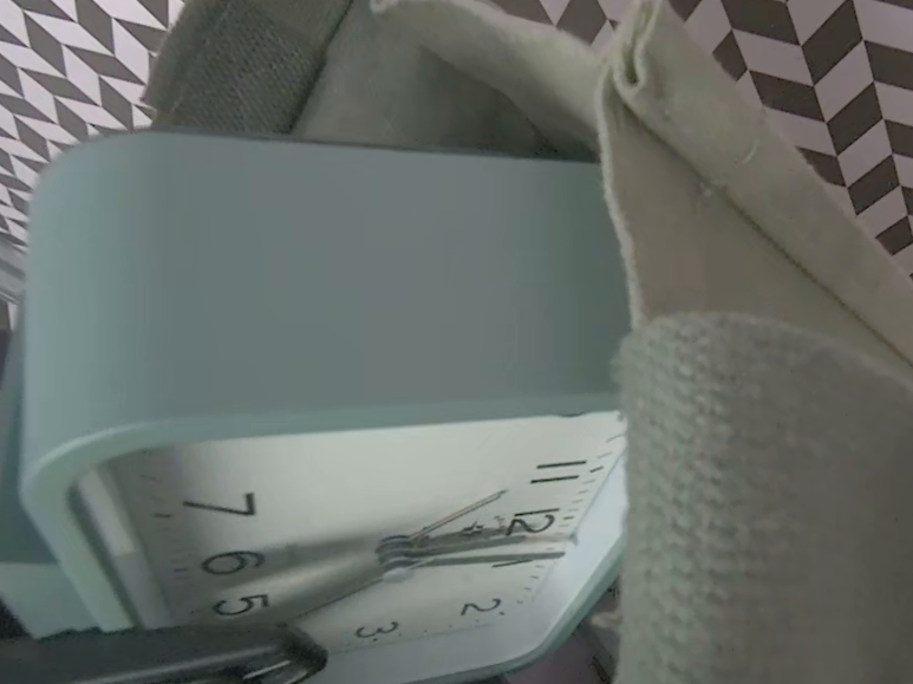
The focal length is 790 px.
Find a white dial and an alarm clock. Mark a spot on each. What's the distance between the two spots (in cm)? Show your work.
White dial: at (288, 525), depth ≈ 13.9 cm
Alarm clock: at (312, 427), depth ≈ 10.6 cm
Difference across the image ≈ 2.2 cm
Depth difference = 13.9 - 10.6 = 3.3 cm
Distance = √(difference across the image² + depth difference²) = √(2.2² + 3.3²) = 4.0 cm
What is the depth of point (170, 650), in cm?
13.9
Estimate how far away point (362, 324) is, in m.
0.113
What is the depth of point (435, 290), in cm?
12.0
